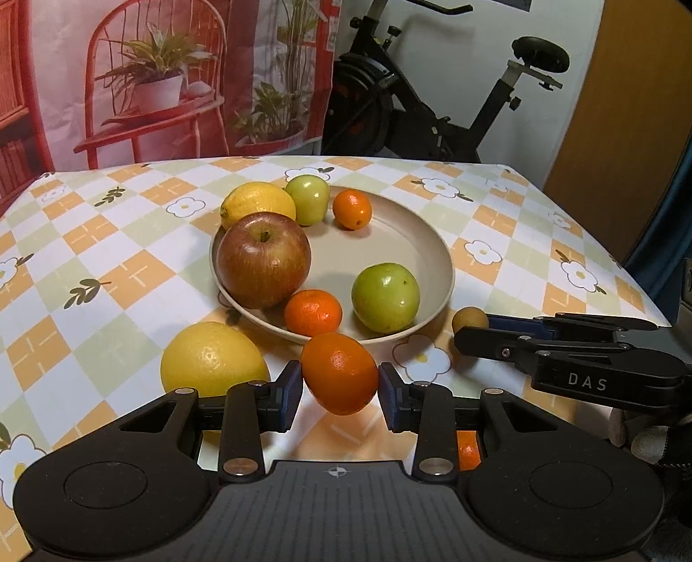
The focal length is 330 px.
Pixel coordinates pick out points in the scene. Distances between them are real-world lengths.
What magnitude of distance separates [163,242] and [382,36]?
125.1 centimetres

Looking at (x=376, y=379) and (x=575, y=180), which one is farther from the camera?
(x=575, y=180)

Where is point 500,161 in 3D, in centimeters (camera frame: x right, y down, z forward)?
(69.3, -53.7, 130.7)

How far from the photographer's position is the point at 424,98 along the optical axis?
1.333 metres

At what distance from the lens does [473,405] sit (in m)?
0.094

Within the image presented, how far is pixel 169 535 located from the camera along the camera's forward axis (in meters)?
0.036

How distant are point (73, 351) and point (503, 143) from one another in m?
1.540

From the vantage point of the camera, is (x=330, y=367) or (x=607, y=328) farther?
(x=607, y=328)

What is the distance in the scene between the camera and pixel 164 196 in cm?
33.8

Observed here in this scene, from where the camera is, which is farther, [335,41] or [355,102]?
[355,102]

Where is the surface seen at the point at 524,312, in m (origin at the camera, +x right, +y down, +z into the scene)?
(0.164, 0.028, 0.273)

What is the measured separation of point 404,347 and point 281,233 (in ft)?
0.380

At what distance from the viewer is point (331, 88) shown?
3.834 ft

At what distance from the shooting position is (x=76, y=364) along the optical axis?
17.3 centimetres

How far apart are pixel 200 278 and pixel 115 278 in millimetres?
81

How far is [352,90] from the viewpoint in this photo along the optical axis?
3.943 ft

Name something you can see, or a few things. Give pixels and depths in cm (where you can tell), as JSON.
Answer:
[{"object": "red apple", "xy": [264, 260], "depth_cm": 19.7}, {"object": "large yellow citrus", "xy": [212, 359], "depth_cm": 14.6}, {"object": "beige plate", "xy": [415, 238], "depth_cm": 30.9}, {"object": "exercise bike", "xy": [450, 139]}, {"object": "lemon", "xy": [257, 203], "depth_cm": 24.0}]

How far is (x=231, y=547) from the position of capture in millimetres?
36
